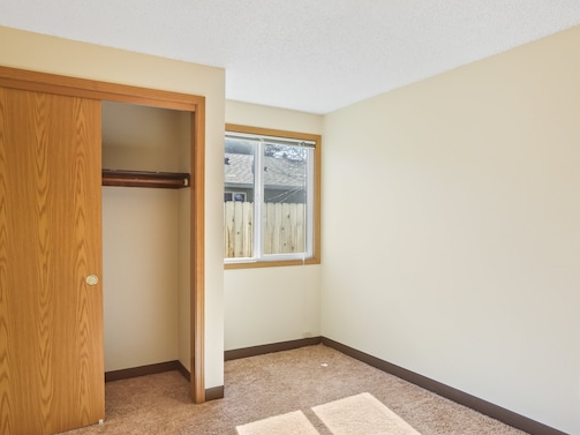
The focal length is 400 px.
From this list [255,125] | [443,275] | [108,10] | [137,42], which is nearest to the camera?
[108,10]

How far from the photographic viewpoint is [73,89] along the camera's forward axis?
8.58ft

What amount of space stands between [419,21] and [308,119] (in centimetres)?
218

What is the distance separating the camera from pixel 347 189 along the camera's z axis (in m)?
4.10

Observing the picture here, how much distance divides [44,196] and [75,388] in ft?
4.05

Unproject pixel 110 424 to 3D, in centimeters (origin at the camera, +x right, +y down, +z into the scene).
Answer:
(-118, 135, 272)

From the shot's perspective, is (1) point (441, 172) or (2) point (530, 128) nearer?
(2) point (530, 128)

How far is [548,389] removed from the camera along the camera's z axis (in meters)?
2.43

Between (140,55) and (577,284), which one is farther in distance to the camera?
(140,55)

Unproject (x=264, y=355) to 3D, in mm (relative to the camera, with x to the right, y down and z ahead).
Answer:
(-248, 1365, 4032)

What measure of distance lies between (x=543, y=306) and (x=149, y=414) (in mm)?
2677

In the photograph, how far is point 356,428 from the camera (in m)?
2.62

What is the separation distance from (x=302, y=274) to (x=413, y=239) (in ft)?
4.61

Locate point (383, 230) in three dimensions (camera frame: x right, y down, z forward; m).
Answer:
(0.85, 0.11, 3.66)

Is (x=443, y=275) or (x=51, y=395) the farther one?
(x=443, y=275)

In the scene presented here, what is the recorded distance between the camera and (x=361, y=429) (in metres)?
2.60

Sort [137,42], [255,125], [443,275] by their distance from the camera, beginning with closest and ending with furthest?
[137,42]
[443,275]
[255,125]

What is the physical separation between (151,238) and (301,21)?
224 cm

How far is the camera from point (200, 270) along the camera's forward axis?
9.86ft

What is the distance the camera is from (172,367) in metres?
3.68

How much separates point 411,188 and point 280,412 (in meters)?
2.00

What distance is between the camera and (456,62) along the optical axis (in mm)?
2860

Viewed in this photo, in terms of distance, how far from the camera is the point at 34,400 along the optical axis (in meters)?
2.54
